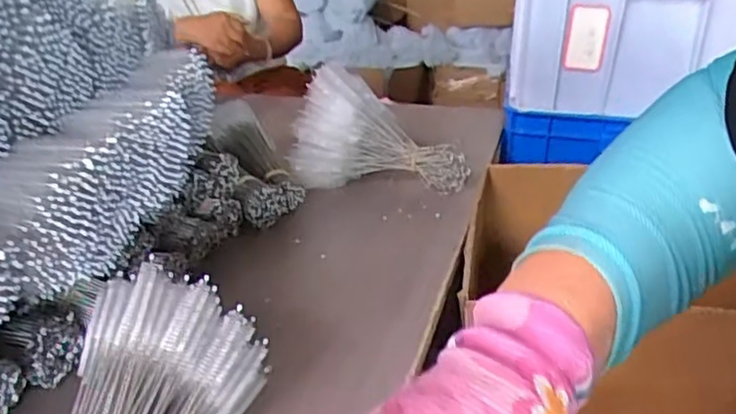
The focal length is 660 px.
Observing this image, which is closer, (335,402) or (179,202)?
(335,402)

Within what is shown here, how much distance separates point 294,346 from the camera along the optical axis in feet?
1.668

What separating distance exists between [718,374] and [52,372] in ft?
1.837

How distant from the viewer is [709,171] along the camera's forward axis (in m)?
0.279

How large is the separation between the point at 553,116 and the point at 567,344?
0.841 m

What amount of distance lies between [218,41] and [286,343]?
40.39 inches

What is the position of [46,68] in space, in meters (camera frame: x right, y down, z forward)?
(-0.221, -0.095, 0.452)

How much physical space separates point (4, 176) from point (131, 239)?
0.138m

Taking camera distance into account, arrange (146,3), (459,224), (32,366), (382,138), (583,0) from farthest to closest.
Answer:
(583,0) > (382,138) > (459,224) > (146,3) > (32,366)

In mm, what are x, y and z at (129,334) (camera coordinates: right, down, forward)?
(-135, 72, 371)

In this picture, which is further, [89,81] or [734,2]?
[734,2]

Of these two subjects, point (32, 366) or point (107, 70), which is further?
point (107, 70)

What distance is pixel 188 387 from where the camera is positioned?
1.234 ft

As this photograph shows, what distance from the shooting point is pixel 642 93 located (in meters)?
1.013

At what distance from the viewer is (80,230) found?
16.57 inches

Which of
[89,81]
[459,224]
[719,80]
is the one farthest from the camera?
[459,224]

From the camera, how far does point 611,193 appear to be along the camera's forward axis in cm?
28.0

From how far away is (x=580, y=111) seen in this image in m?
1.003

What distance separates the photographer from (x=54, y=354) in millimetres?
451

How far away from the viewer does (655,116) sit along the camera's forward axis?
0.315 meters

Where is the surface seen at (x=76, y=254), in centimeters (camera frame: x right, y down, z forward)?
(-18.7, 3.1, 42.2)

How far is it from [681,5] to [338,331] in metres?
0.699

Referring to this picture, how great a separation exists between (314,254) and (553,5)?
52.8 cm
